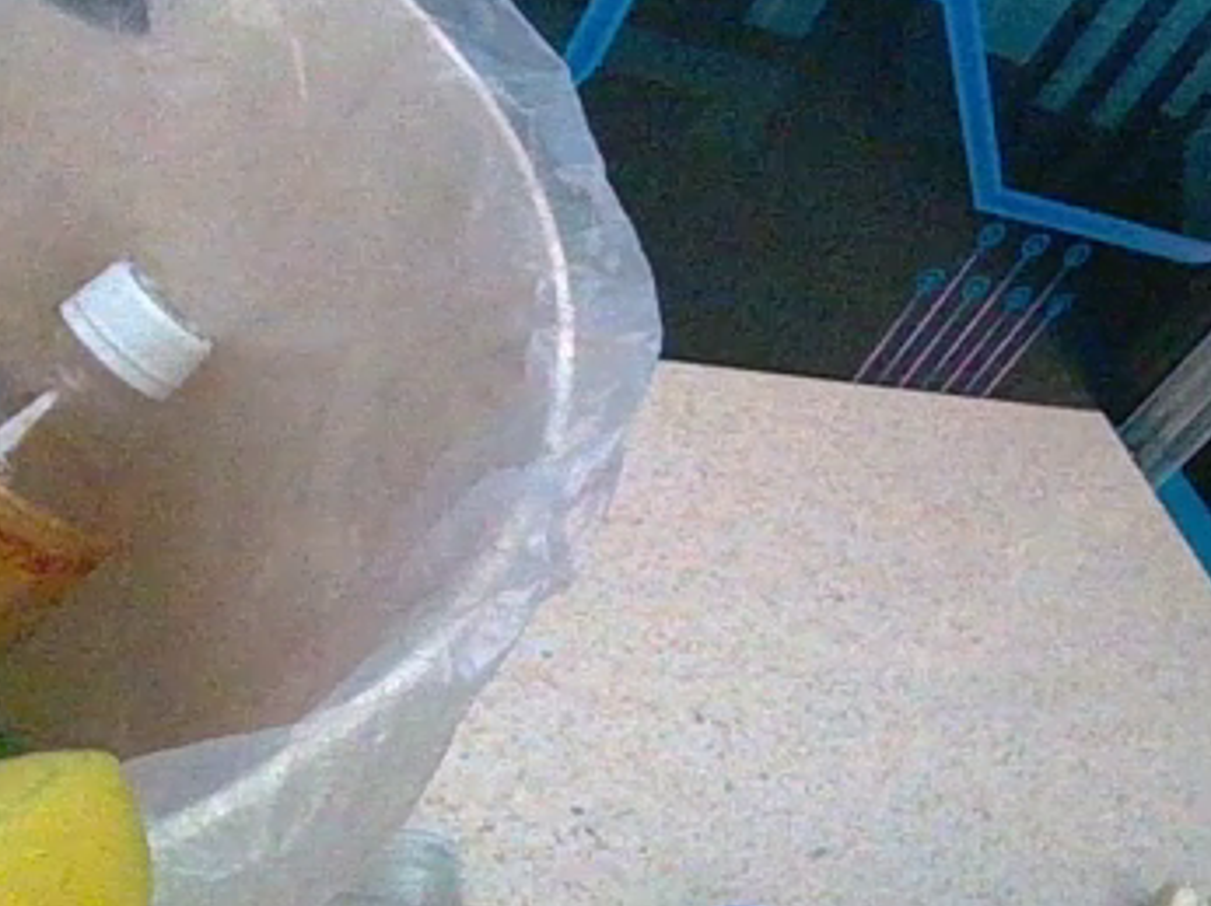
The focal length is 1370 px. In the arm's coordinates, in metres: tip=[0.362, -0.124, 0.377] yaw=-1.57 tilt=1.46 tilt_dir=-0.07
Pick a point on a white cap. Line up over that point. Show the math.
White cap: at (131, 330)
Where the gripper would land: below the picture
Error right in the picture: about -0.085 m
Error up in the picture: about 0.191 m
Picture right, in the arm's axes = (cos(yaw), sin(yaw)) = (cos(-1.57), sin(-1.57)) = (0.001, -1.000)
Picture up, in the arm's axes = (-sin(yaw), cos(yaw)) = (1.000, 0.001)
Move = error right * picture right + error up * picture up = -0.085 * (0.001, -1.000) + 0.191 * (1.000, 0.001) = (0.191, 0.085) m
Goal = tip + move = (0.362, -0.124) + (0.191, 0.085) = (0.553, -0.039) m
Distance to move = sqrt(0.191^2 + 0.085^2) = 0.209 m
Lined up before the move (within 0.02 m)? 0.209 >= 0.02, so no
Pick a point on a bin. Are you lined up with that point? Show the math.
Bin: at (372, 194)
Where the gripper would land: below the picture
Error right in the picture: about -0.050 m
Error up in the picture: about 0.190 m
Picture right, in the arm's axes = (cos(yaw), sin(yaw)) = (cos(-1.57), sin(-1.57)) = (0.001, -1.000)
Picture up, in the arm's axes = (-sin(yaw), cos(yaw)) = (1.000, 0.001)
Move = error right * picture right + error up * picture up = -0.050 * (0.001, -1.000) + 0.190 * (1.000, 0.001) = (0.190, 0.050) m
Goal = tip + move = (0.362, -0.124) + (0.190, 0.050) = (0.552, -0.074) m
Distance to move = sqrt(0.190^2 + 0.050^2) = 0.196 m
Lined up (within 0.02 m)? 0.196 >= 0.02, so no
